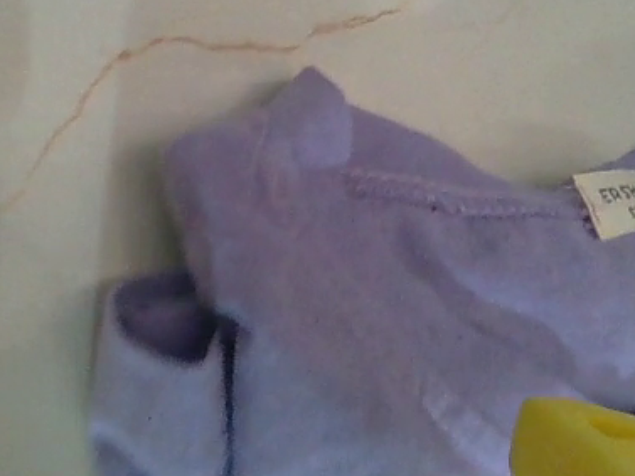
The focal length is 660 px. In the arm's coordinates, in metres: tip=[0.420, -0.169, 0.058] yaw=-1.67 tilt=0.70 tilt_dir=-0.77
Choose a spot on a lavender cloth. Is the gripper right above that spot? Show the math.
Lavender cloth: at (410, 293)
Where the gripper would land: (208, 410)
Offset right in the image: about 0.044 m
Offset up in the image: about 0.016 m
Image right, in the arm's axes = (cos(yaw), sin(yaw)) = (cos(-1.67), sin(-1.67)) = (-0.099, -0.995)
Image up, in the arm's axes = (-sin(yaw), cos(yaw)) = (0.995, -0.099)
Move = offset right * image right + offset up * image up = 0.044 * (-0.099, -0.995) + 0.016 * (0.995, -0.099) = (0.012, -0.045) m
Target = tip + move = (0.420, -0.169) + (0.012, -0.045) = (0.432, -0.214) m
Length of the move = sqrt(0.012^2 + (-0.045)^2) = 0.047 m
Lined up (within 0.02 m)? 0.047 >= 0.02, so no
